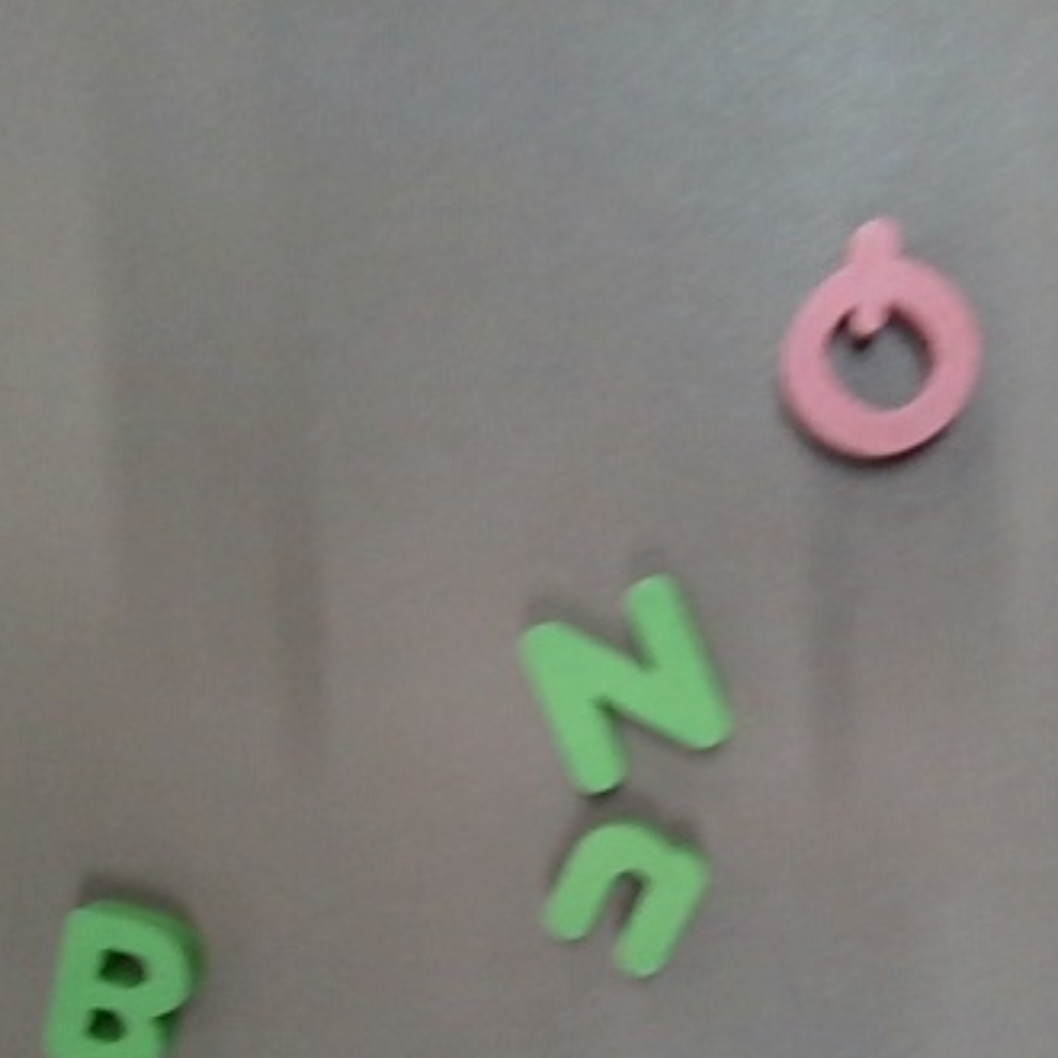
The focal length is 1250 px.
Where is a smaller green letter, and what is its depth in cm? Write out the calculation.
Pixel: (129, 957)
Edge pixels: (54, 978), (184, 1002)
Size in the image = √((184 − 54)² + (1002 − 978)²) = 132 px
Actual size ≈ 2.5 cm
Distance from the camera = focal length × actual size ÷ size in the image = 1250 × 2.5 ÷ 132 = 23.7 cm
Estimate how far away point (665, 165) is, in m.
0.22
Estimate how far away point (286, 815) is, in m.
0.23
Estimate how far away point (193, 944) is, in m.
0.24
